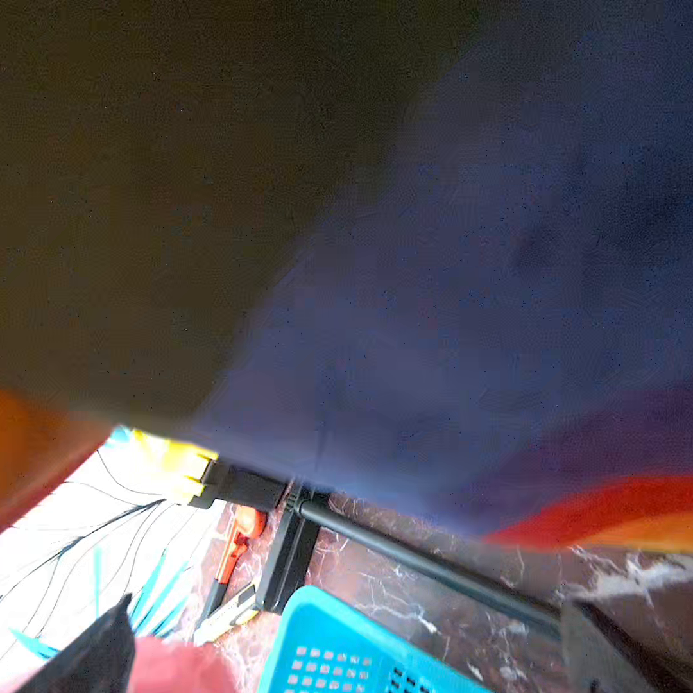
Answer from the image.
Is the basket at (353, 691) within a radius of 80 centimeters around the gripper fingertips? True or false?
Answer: true
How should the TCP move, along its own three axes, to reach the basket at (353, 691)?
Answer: right: 0.6 centimeters, down: 31.9 centimeters and forward: 16.8 centimeters
